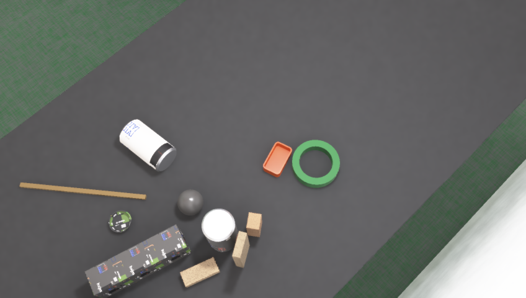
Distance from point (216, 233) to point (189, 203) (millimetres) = 124
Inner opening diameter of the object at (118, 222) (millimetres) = 46
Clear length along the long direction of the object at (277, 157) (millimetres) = 67
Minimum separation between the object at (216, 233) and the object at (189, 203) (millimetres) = 40
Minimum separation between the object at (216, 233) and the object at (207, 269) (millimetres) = 17
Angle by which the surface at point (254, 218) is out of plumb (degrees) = 90
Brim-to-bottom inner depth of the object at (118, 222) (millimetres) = 9
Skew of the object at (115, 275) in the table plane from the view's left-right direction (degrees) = 28
